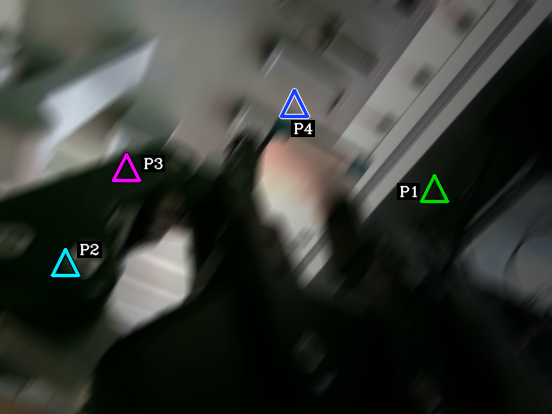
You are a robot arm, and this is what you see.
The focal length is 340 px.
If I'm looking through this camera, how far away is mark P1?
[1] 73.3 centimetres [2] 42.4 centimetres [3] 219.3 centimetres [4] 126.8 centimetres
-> 4
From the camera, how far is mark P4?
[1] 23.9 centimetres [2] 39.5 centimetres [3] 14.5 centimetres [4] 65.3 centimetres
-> 1
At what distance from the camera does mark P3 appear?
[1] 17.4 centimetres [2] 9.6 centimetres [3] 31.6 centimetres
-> 2
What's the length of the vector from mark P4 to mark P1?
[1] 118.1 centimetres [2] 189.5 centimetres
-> 1
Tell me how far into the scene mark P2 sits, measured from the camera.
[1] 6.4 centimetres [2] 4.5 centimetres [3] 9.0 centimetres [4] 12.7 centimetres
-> 1
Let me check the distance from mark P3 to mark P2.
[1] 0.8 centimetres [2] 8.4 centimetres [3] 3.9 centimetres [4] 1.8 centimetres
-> 3
